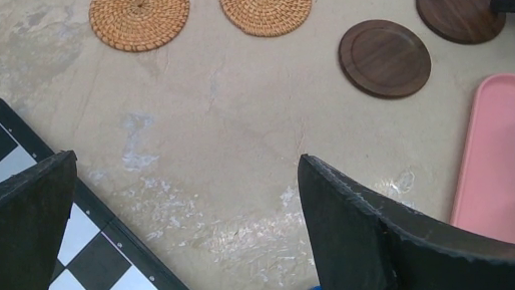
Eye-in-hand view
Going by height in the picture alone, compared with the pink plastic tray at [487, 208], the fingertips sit higher.
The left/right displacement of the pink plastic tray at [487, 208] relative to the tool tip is 24.3 cm to the right.
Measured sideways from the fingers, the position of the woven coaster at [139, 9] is 6.3 cm to the left.
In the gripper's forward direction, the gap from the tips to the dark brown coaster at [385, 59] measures 20.4 cm.
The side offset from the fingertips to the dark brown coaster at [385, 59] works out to 18.5 cm to the right.
